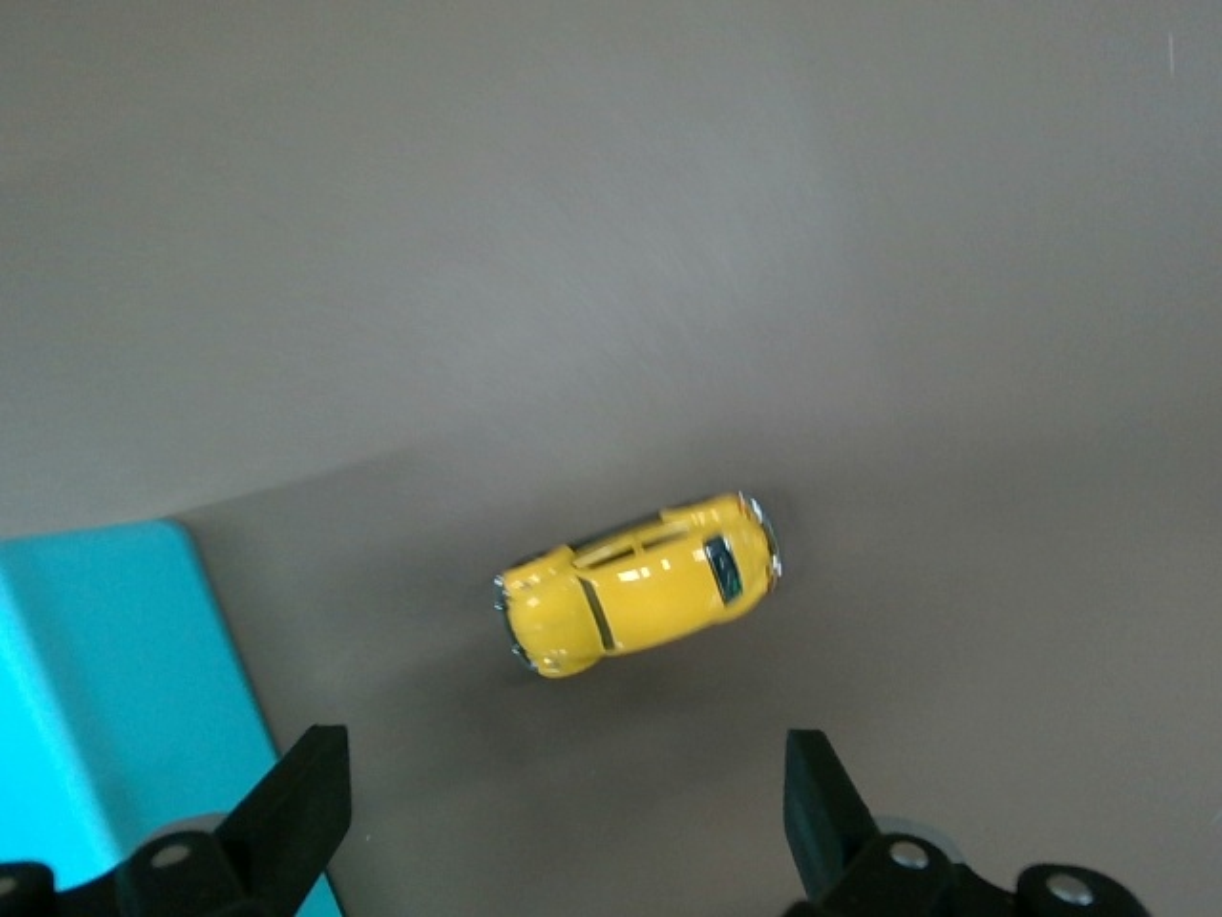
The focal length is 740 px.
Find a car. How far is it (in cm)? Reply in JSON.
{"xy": [636, 585], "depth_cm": 26.5}
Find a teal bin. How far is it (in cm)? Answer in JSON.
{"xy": [107, 686], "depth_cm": 23.1}
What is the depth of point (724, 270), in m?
0.286
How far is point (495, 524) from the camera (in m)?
0.298
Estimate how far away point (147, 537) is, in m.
0.276
